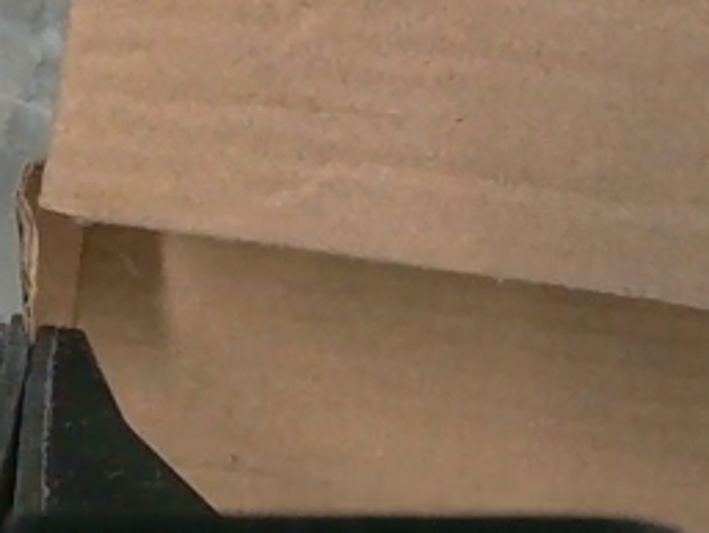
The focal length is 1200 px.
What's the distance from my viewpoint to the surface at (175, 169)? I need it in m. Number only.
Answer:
0.121
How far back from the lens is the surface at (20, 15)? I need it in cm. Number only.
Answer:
16.2
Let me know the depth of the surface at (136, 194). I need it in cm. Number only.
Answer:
12.1
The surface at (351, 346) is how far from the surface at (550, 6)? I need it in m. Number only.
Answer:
0.063
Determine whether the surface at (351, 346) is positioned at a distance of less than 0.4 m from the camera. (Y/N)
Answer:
Y
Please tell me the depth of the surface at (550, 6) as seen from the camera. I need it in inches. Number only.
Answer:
4.9
